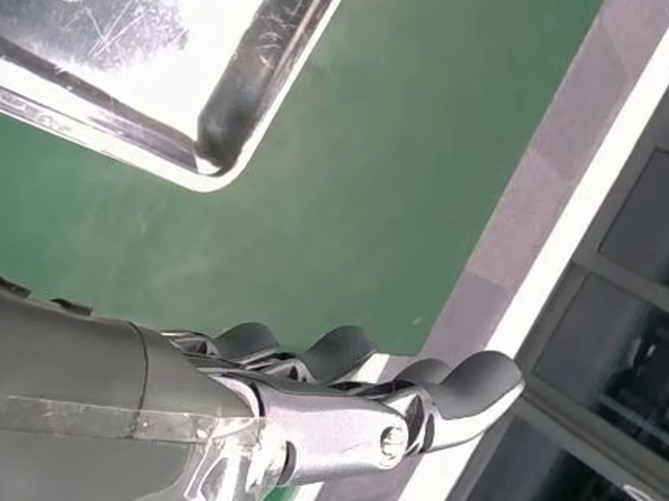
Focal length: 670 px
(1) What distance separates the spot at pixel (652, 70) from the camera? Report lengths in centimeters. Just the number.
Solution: 244.9
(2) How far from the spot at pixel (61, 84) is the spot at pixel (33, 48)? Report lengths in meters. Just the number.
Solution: 0.014
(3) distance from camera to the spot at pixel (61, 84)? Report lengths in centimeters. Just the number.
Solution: 21.8
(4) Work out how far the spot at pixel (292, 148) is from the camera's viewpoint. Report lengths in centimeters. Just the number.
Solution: 43.5
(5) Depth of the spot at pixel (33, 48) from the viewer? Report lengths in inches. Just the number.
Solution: 8.3
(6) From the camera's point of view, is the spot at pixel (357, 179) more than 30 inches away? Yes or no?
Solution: no
